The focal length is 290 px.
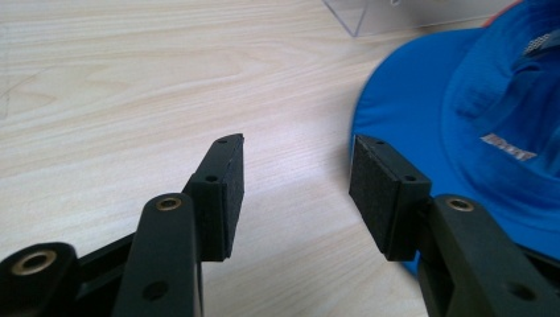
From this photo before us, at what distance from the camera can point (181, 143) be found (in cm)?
16.6

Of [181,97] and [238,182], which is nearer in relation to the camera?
[238,182]

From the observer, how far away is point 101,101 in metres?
0.174

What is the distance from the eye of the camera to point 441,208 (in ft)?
0.231

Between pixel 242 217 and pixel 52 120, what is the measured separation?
0.404 feet

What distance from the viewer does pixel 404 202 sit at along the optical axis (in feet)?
0.256

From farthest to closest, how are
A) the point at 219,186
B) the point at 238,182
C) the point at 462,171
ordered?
the point at 462,171 > the point at 238,182 > the point at 219,186

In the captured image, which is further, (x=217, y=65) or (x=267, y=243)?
(x=217, y=65)

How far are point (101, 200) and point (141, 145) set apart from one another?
0.036 meters

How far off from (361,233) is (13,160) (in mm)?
184

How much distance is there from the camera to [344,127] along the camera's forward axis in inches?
7.49

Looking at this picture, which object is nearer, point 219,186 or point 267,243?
point 219,186

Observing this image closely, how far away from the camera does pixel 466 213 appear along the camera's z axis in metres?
0.069

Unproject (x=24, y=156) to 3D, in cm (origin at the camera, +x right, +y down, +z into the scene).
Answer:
(-13.3, -0.1, 14.8)

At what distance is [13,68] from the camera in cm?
17.8

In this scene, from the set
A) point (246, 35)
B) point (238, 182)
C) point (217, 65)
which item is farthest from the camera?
point (246, 35)

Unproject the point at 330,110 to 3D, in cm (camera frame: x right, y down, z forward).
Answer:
(3.5, -3.3, 19.7)

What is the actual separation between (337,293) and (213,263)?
6.0 cm

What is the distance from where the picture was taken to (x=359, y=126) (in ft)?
0.605

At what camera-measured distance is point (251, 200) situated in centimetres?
15.3

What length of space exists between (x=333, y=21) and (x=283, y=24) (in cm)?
4.7

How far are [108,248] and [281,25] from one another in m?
0.222

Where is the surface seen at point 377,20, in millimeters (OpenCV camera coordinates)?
(80, -115, 237)
